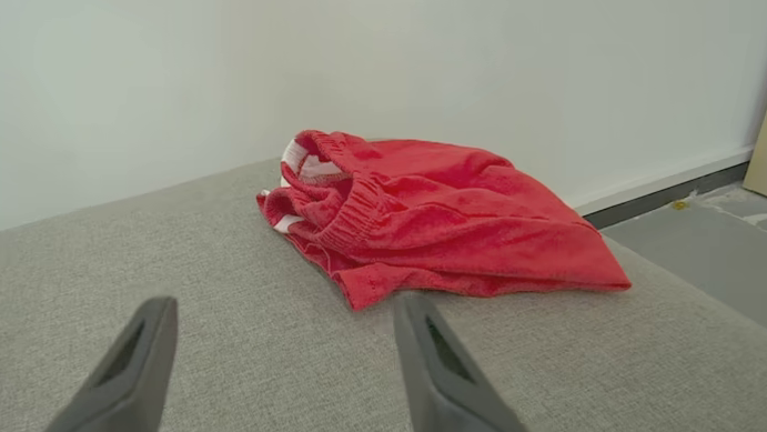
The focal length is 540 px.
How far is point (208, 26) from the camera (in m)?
0.566
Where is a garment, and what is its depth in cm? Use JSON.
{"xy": [410, 213], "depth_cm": 26.1}
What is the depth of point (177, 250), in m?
0.344
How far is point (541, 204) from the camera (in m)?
0.300
